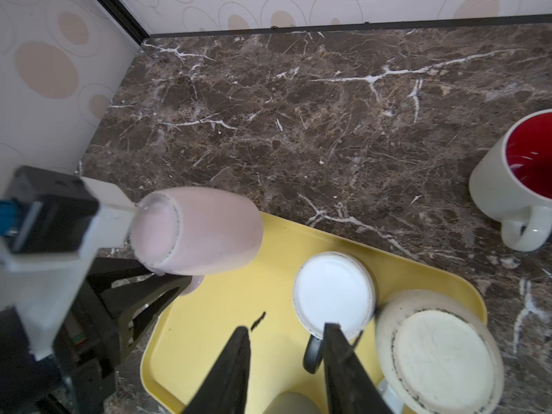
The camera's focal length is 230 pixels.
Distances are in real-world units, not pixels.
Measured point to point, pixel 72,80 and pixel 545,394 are 936 millimetres apart.
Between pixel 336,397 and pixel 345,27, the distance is 516 millimetres.
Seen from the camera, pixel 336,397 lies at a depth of 72 millimetres.
